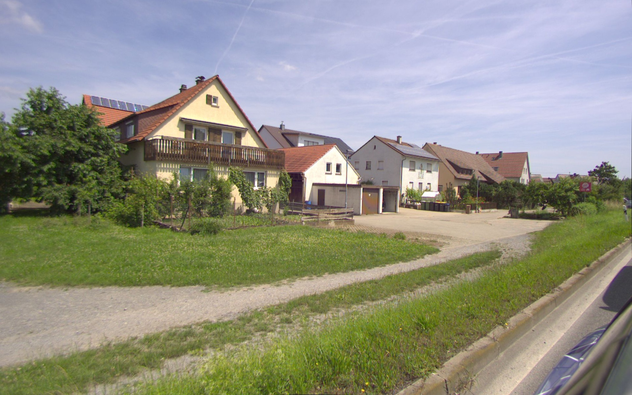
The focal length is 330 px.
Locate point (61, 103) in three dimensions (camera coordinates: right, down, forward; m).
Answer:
(-14.37, -4.96, 18.77)

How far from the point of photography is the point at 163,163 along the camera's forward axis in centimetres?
1868

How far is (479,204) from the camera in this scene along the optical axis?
125 ft

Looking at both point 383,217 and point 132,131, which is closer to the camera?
point 132,131

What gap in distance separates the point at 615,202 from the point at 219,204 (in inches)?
1957

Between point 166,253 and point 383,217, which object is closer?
point 166,253

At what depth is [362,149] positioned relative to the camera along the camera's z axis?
47.3m

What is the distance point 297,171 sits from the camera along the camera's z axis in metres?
31.3

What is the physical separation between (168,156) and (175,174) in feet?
4.85

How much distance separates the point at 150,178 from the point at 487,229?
18.0 meters

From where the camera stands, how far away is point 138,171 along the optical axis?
2093cm

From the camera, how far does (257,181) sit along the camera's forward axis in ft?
76.8

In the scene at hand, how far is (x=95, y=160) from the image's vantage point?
18.4 m

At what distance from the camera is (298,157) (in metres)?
34.6

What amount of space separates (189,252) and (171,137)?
11.8 metres

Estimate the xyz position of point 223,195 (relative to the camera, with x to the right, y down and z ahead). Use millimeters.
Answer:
(-5356, 87, 19865)

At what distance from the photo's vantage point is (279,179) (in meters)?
24.3

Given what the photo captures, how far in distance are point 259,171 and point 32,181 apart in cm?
1249

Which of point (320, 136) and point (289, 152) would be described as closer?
point (289, 152)

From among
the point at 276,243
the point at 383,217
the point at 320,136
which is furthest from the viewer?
the point at 320,136

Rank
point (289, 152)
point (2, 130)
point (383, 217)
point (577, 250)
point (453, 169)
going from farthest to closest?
point (453, 169), point (289, 152), point (383, 217), point (2, 130), point (577, 250)

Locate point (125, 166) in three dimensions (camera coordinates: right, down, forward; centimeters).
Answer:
(-1145, -164, 2008)

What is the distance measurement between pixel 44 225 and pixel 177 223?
5.07 meters
